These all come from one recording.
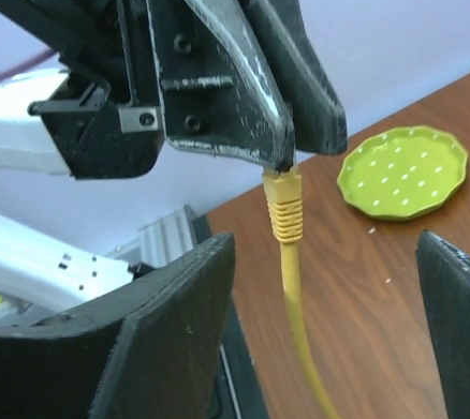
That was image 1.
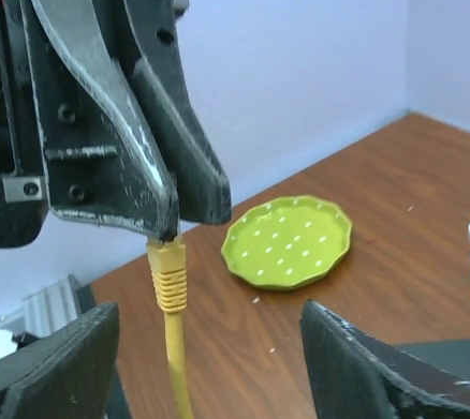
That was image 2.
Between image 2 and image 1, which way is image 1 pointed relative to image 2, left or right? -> left
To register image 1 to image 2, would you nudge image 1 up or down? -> down
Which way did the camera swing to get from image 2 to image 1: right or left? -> left
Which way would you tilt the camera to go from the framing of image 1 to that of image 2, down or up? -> up
